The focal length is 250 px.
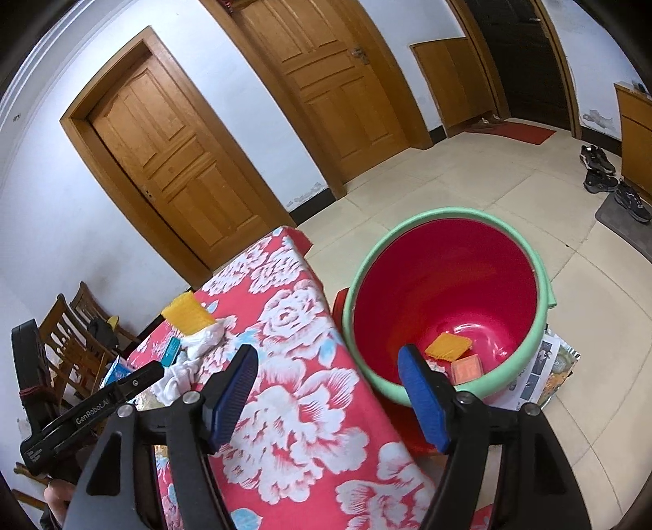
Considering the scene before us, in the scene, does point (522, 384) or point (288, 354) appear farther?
point (522, 384)

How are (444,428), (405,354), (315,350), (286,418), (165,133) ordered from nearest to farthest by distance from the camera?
(444,428)
(405,354)
(286,418)
(315,350)
(165,133)

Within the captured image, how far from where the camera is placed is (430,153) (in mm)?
1650

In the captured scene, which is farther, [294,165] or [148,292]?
[148,292]

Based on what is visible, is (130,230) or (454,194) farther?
(130,230)

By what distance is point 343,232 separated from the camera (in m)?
1.465

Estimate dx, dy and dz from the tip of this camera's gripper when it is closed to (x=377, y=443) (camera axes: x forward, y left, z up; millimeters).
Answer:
(18, -34, -75)

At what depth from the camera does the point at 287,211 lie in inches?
69.32

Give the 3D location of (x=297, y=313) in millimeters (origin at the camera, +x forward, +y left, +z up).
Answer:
(287, 34, -35)

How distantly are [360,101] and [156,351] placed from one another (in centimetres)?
207.1

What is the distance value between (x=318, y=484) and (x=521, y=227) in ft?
3.753

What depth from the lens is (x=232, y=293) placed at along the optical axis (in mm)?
413

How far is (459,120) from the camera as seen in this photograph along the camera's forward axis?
161.9 cm

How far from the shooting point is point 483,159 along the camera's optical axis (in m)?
1.271

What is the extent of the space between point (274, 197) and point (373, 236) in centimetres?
80.4

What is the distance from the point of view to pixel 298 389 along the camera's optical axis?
214 mm

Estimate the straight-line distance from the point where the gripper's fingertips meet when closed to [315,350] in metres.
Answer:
0.111

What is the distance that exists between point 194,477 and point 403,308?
388 millimetres

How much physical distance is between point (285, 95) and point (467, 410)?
179.0 cm

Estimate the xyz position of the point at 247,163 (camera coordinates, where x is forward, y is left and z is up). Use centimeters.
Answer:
(148.2, 53.0, 80.3)

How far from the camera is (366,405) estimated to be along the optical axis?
17.1 cm

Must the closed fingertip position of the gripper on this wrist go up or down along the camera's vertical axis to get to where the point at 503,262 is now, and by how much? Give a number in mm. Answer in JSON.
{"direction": "up", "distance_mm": 64}

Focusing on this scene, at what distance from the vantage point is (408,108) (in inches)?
60.97

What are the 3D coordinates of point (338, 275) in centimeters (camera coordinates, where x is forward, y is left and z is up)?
(122.0, -5.9, 4.0)

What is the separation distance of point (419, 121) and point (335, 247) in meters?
1.292

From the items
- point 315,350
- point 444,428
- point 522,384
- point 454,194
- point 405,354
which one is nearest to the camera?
point 444,428

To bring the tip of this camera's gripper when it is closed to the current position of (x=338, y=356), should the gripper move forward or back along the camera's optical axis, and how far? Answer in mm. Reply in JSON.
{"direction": "forward", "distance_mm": 87}
